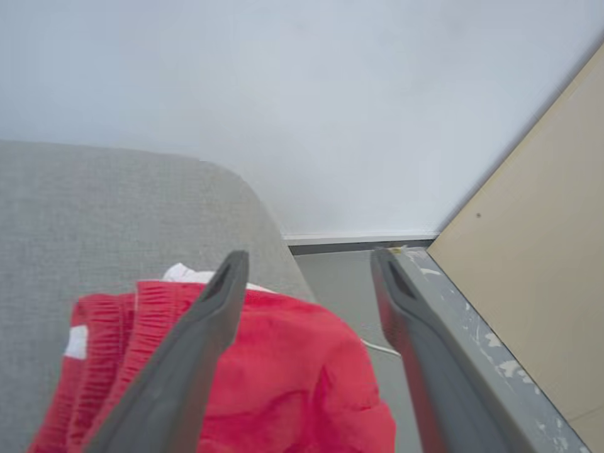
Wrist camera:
> Estimate the distance between the camera and pixel [361, 233].
around 75.7 cm
> Which one is deeper in the image, pixel [219, 77] or pixel [563, 26]?
pixel [563, 26]
> Tell me the distance between the camera and pixel [591, 328].
around 56.9 cm
> How far into the scene is pixel [111, 243], counting from the camera?
around 24.5 cm
> Find the real distance, not the image one, between pixel [563, 26] and pixel [8, 428].
around 89.1 cm
> From pixel [111, 243], how far is pixel [361, 233]?
around 59.2 cm
> Give me the range from the camera to pixel [8, 428].
around 13.7 cm
> Checking: how far is pixel [88, 100] from my camera right now?
around 39.6 cm
